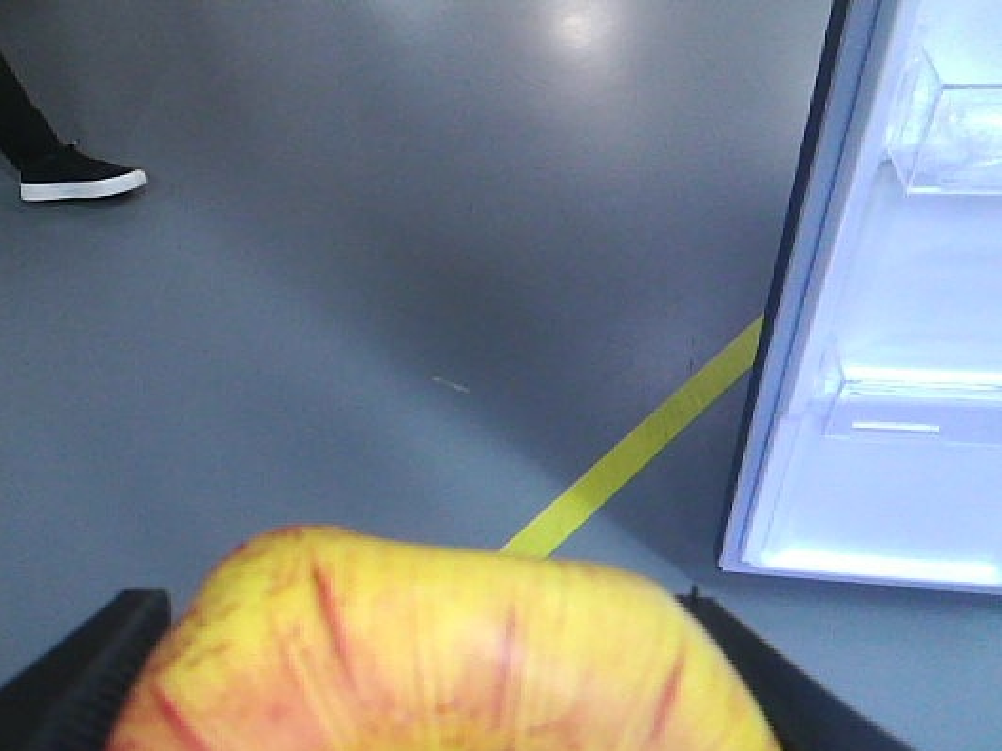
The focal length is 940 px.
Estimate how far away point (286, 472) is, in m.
1.460
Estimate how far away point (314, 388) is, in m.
1.573
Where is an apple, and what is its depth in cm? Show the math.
Location: (375, 723)
Opposite edges: (118, 719), (763, 719)
Span in the image = 763 - 118 = 645 px
True span ≈ 5.8 cm
Distance from the camera = focal length · true span / span in the image = 940 · 5.8 / 645 = 8.5 cm
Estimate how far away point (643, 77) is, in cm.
209.2
